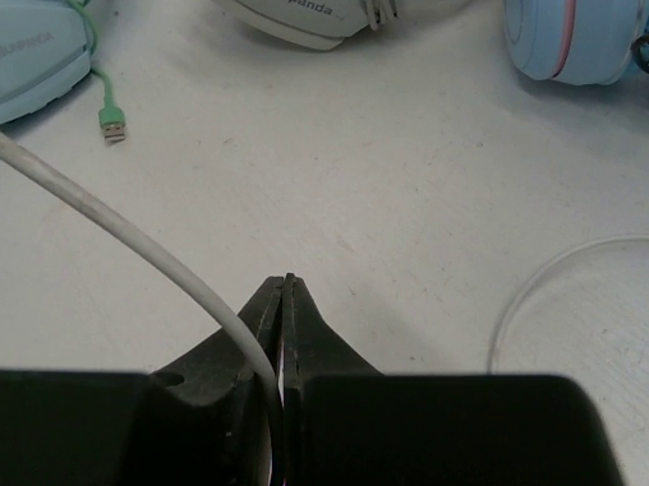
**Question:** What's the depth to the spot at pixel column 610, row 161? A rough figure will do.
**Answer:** Maybe 9 inches.

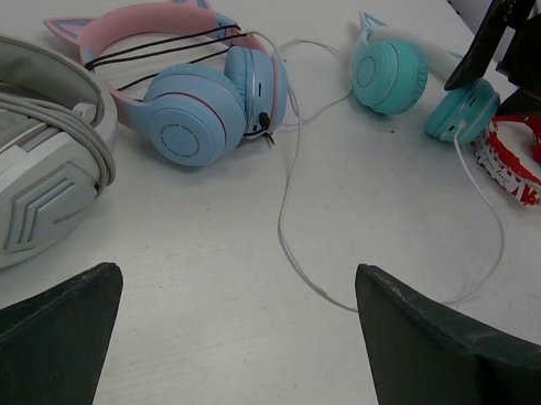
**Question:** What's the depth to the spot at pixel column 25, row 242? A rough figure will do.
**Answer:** Maybe 10 inches.

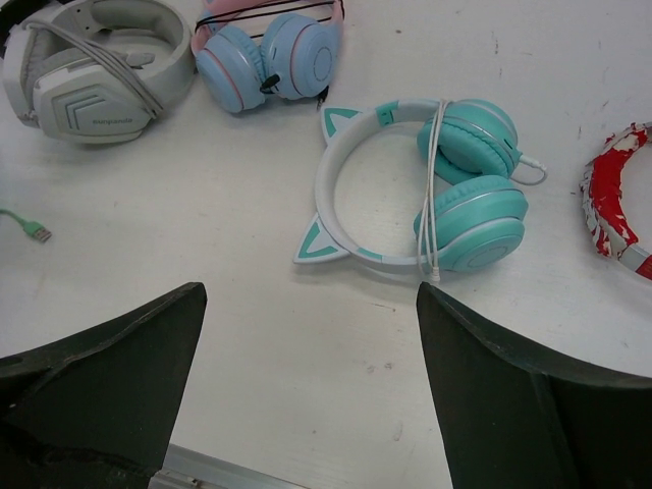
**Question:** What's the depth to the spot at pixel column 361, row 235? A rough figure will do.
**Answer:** Maybe 15 inches.

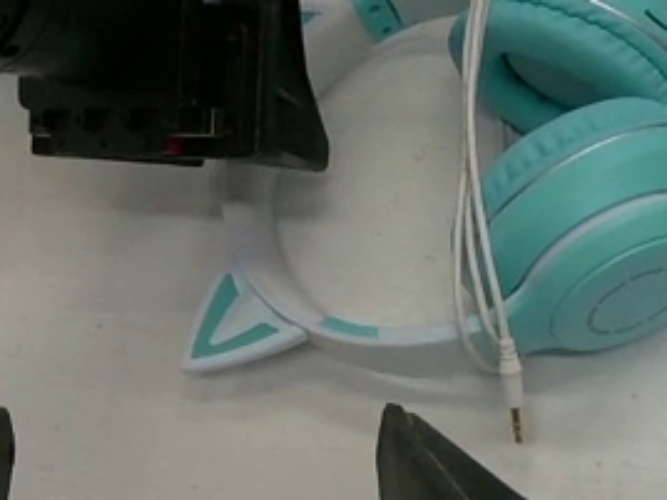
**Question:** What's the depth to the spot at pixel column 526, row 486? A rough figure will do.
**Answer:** Maybe 13 inches.

